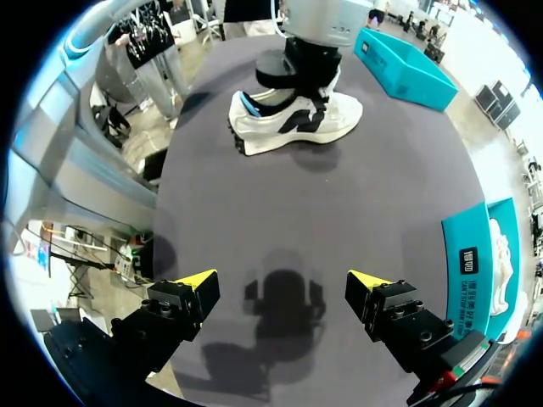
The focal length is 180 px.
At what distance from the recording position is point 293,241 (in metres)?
0.298

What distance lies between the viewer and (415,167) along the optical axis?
13.27 inches

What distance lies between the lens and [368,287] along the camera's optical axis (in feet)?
0.275

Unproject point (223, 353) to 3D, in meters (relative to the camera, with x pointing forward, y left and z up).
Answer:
(0.236, 0.110, -0.268)

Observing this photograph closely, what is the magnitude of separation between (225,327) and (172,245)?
185mm

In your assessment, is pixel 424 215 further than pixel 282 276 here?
Yes

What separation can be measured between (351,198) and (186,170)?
1.142ft

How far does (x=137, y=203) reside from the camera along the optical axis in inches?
20.54

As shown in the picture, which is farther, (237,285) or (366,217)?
(366,217)

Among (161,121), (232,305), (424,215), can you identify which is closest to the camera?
(232,305)

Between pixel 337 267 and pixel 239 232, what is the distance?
17.9 cm

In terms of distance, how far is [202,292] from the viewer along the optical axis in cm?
8.4

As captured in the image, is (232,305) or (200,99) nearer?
(232,305)

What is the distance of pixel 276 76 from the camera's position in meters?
0.197

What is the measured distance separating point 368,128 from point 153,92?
1598mm

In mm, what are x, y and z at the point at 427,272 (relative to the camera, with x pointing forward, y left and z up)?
(267, -303, -135)

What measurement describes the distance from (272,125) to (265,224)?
0.172 metres

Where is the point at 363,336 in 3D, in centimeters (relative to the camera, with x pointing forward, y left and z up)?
(24.1, -14.7, -23.4)

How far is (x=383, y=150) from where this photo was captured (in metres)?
0.349

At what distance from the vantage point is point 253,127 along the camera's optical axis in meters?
0.285

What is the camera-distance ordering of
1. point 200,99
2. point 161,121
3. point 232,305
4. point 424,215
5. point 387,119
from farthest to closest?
point 161,121
point 200,99
point 387,119
point 424,215
point 232,305

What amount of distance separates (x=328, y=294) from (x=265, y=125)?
0.307m

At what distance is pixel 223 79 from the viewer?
44.6cm
